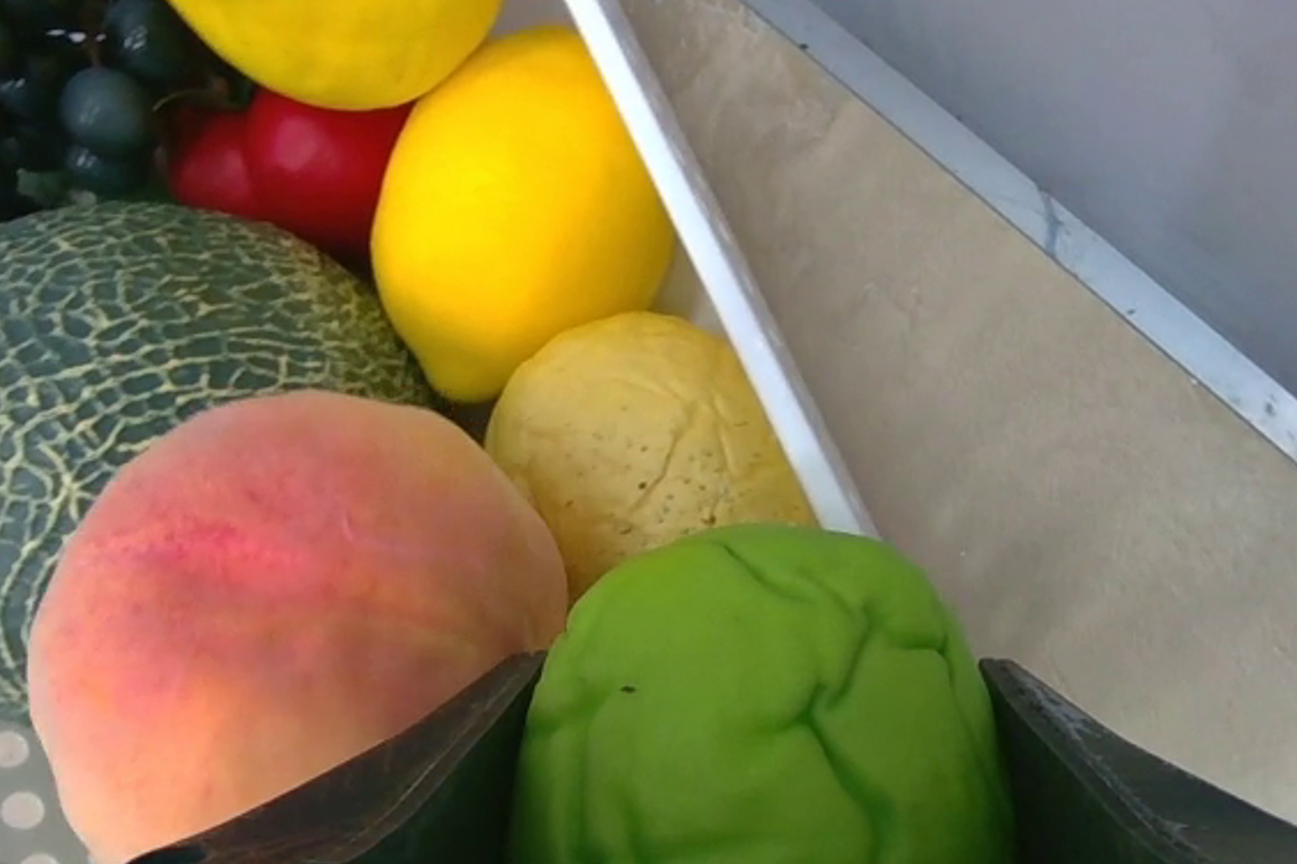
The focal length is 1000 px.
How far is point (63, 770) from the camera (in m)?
0.126
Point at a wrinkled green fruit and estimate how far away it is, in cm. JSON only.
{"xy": [761, 800], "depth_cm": 9.9}
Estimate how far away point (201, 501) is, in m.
0.129
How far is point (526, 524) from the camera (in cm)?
15.6
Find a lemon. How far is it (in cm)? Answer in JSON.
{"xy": [517, 203], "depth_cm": 20.6}
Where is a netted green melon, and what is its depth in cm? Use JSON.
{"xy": [44, 408], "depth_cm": 17.1}
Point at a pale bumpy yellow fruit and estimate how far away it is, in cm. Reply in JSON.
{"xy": [641, 432], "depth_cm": 19.6}
